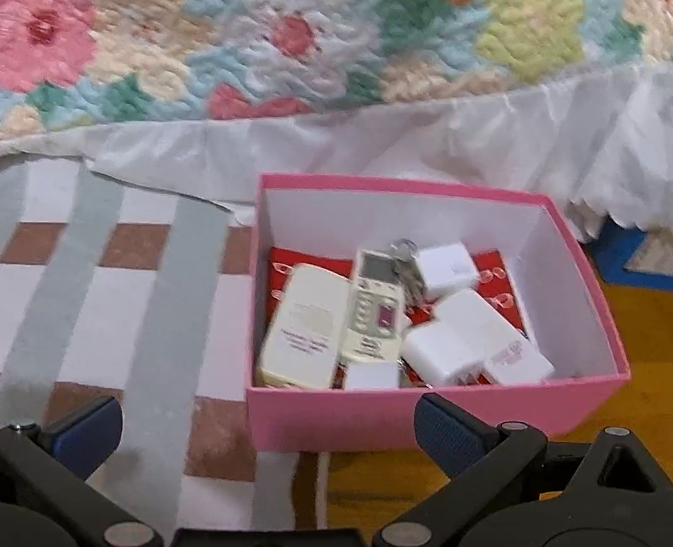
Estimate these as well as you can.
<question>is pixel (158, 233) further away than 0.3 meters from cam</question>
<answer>yes</answer>
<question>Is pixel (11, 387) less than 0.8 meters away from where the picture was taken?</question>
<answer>yes</answer>
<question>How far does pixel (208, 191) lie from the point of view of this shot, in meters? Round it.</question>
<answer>0.50 meters from the camera.</answer>
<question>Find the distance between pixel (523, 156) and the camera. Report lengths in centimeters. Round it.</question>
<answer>Depth: 46 centimeters.</answer>
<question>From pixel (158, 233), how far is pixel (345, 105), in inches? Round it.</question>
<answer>The distance is about 10 inches.</answer>
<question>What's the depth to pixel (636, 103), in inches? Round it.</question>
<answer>I'd say 17 inches.</answer>
